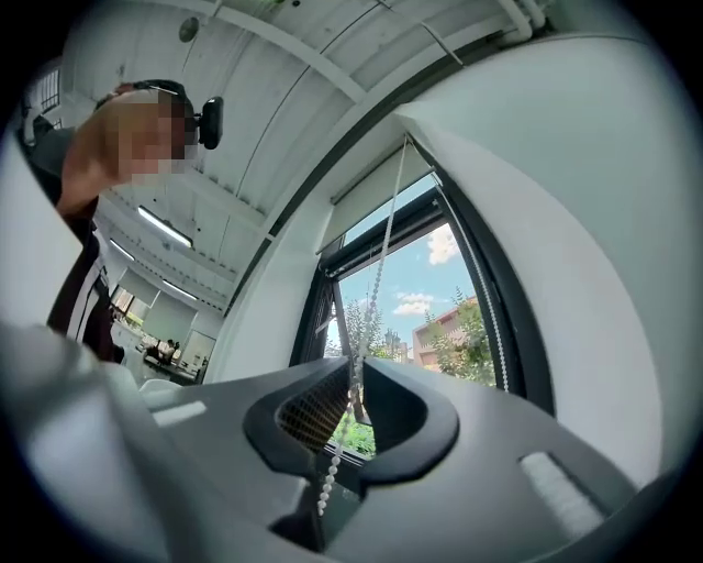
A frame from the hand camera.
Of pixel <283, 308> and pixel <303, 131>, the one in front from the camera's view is pixel <283, 308>.
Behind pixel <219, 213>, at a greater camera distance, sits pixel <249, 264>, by 58.7 cm.
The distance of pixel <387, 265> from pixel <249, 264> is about 241.4 cm.
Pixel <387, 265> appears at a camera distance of 72.1 cm.
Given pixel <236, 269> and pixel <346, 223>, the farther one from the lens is pixel <236, 269>.
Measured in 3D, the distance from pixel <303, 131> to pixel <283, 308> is 136.2 cm.
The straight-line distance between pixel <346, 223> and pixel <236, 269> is 291.1 cm.
